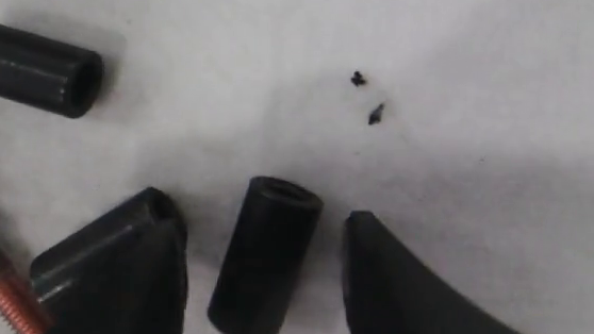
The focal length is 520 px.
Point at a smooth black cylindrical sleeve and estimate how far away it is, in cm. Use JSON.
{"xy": [27, 68], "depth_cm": 12.3}
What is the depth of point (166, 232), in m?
0.099
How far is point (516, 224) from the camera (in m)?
0.121
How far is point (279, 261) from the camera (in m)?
0.116
